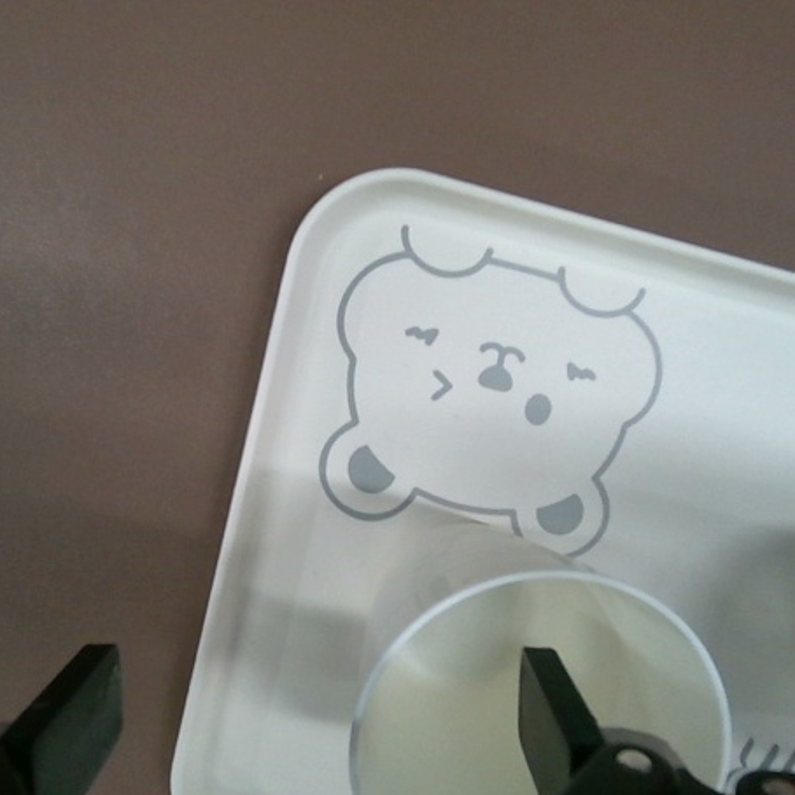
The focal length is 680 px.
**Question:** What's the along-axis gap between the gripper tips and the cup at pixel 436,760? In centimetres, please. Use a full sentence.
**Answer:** The forward distance from the fingertips along the gripper's axis to the cup at pixel 436,760 is 1.9 cm.

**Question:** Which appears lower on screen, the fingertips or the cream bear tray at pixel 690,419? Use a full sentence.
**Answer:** The fingertips are lower in the picture.

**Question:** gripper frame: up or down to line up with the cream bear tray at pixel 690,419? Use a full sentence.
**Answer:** For pointing at the cream bear tray at pixel 690,419, the required vertical shift in the tool frame is up.

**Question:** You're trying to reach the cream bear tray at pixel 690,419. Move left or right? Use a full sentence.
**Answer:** Relative to my fingers, the cream bear tray at pixel 690,419 is on my right.

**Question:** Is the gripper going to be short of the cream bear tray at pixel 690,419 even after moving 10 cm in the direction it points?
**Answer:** Nope

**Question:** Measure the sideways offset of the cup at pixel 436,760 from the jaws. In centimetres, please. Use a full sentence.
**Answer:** The lateral move that lines the hand up with the cup at pixel 436,760 is 3.1 cm right.

